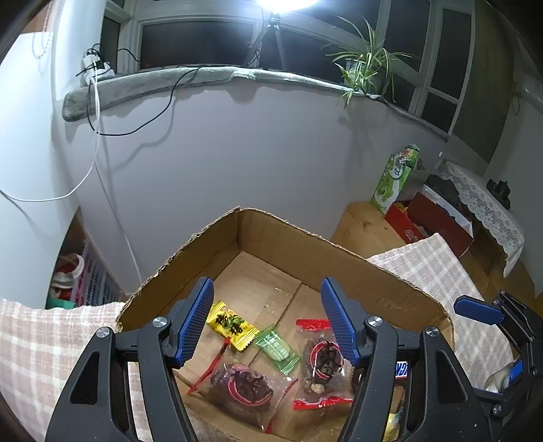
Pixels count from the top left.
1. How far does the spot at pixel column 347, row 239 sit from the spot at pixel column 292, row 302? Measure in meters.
Around 0.696 meters.
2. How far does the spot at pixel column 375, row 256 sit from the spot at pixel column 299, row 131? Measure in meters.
Around 0.408 meters.
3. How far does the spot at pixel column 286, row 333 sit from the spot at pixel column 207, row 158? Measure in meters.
Around 0.461 meters.
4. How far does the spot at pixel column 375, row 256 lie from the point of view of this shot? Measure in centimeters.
Around 27.8 centimeters.
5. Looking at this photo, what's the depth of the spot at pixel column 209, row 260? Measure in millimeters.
Around 200 millimeters.
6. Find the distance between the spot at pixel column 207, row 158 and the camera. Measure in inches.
Around 19.9 inches.
